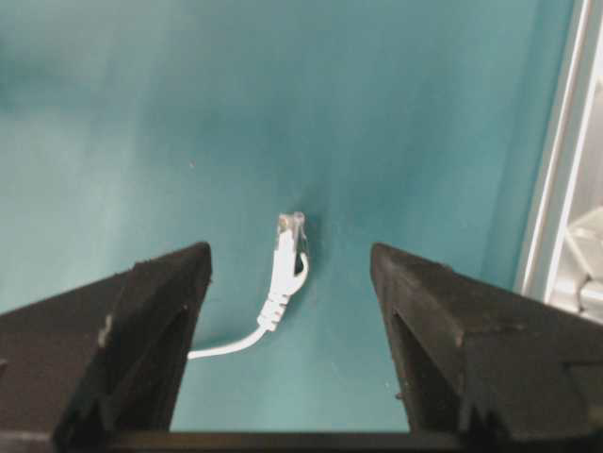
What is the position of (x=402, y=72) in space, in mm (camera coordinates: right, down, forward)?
(37, -57, 214)

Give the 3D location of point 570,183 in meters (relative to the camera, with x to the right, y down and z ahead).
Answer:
(0.082, -0.015, 0.183)

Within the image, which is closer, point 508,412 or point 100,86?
point 508,412

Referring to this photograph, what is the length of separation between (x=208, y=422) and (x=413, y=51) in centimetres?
14.8

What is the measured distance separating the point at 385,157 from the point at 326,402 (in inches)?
3.44

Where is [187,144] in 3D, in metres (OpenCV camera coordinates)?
(-0.039, -0.032, 0.217)

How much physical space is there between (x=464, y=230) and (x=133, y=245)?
0.12 meters

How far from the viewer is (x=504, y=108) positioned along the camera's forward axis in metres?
0.21

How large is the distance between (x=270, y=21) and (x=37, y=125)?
91mm

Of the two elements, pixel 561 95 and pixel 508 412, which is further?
pixel 561 95

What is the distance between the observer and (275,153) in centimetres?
21.5

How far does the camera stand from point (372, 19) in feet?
0.71

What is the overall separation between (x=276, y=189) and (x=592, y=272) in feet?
0.34

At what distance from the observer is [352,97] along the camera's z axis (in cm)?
21.5

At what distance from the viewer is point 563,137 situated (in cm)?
19.7

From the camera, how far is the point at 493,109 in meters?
0.21

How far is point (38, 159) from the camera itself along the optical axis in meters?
0.22

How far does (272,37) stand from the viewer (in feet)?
0.71

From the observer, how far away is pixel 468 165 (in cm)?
21.2

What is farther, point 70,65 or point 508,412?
point 70,65

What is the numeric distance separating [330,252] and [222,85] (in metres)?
0.07
